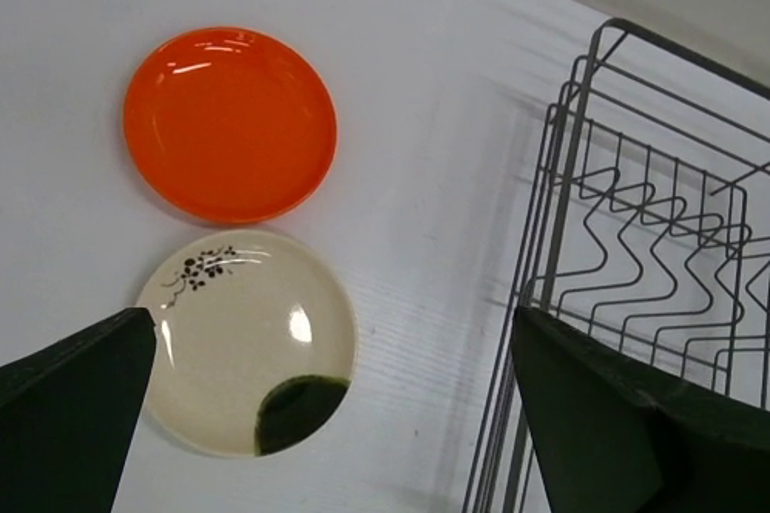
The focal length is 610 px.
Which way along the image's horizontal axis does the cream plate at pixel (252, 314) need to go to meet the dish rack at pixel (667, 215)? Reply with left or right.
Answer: Right
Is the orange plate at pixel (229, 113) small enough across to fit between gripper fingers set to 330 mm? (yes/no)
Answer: Yes
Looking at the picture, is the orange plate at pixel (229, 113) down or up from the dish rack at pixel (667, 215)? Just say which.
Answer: Up
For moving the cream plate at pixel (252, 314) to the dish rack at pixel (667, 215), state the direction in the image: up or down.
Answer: Up
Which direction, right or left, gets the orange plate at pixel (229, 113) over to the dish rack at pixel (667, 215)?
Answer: Right
